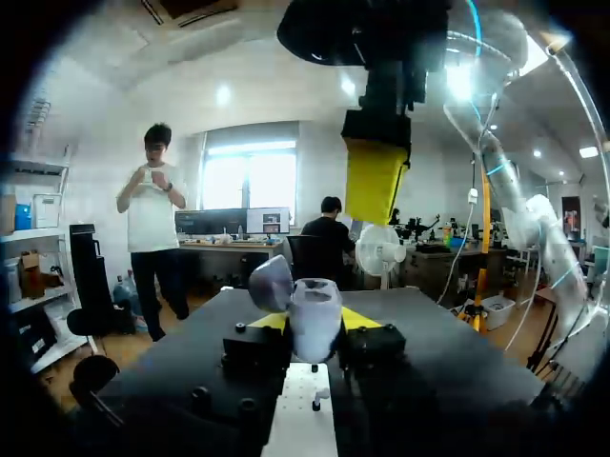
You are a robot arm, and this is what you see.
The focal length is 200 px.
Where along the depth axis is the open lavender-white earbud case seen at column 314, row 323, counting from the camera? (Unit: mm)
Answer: around 85 millimeters
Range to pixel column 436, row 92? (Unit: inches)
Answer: around 68.9 inches
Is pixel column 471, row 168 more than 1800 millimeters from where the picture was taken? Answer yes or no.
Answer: yes
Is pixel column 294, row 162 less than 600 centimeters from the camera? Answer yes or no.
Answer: yes
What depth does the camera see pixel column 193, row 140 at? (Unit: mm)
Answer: around 2730 millimeters
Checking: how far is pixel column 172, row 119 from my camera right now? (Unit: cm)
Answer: around 209.0 centimeters
